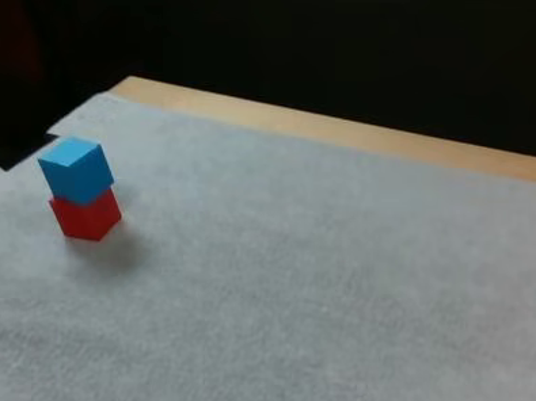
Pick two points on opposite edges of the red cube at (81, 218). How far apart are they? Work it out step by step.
True size ≈ 5.3 cm
Edge pixels: (59, 222), (119, 212)
Size in pixels = √((119 - 59)² + (222 - 212)²) = 61 px
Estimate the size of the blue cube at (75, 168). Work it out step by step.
True size ≈ 5.7 cm
Edge pixels: (62, 141), (92, 201)
Size in pixels = √((92 - 62)² + (201 - 141)²) = 67 px
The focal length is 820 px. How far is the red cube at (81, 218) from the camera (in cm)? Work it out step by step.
Distance from the camera = focal length × true size / size in pixels = 820 × 5.3 / 61 = 71.2 cm
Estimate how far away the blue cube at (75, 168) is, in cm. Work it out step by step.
Distance from the camera = focal length × true size / size in pixels = 820 × 5.7 / 67 = 69.8 cm
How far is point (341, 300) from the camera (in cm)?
62.7
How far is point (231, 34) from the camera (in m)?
1.124
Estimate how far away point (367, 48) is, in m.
1.018
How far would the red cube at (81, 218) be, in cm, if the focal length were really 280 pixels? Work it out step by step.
Distance from the camera = focal length × true size / size in pixels = 280 × 5.3 / 61 = 24.3 cm
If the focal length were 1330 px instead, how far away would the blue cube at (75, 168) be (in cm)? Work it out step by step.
Distance from the camera = focal length × true size / size in pixels = 1330 × 5.7 / 67 = 113.1 cm
